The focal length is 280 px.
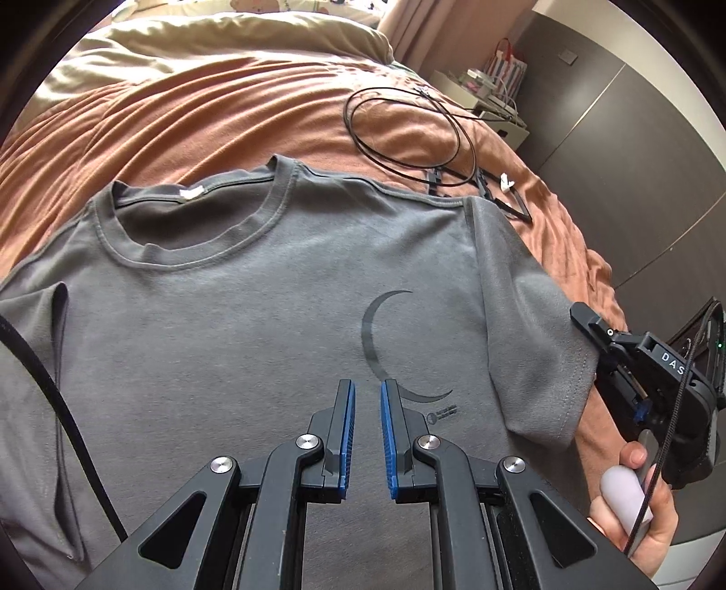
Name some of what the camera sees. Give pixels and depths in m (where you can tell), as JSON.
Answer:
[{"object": "nightstand", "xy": [487, 104], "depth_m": 0.846}, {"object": "orange bedspread", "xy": [190, 113], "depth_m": 0.207}, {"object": "coiled black cable", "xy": [408, 135]}, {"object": "grey T-shirt", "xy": [254, 317], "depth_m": 0.173}, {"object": "beige duvet", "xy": [218, 41]}]

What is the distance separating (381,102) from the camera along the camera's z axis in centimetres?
32.0

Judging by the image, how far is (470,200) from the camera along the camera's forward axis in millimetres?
286

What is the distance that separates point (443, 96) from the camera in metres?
0.447

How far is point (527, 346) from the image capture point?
7.55 inches

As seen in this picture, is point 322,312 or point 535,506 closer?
point 535,506

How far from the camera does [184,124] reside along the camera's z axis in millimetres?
205

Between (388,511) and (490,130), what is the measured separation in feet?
1.886

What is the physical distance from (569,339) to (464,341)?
0.087 metres

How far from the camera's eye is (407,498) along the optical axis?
65 millimetres

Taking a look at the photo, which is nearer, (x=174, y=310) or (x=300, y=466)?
(x=300, y=466)

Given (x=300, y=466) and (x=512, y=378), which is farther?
(x=512, y=378)

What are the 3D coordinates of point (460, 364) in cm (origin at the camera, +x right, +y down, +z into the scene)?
(7.4, 3.7, 20.6)

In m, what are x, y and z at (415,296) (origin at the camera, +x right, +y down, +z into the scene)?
(0.041, -0.016, 0.224)

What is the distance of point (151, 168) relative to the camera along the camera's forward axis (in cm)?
18.7

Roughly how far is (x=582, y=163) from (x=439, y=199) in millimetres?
1185

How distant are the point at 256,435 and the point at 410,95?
514mm

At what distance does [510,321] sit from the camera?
0.684ft
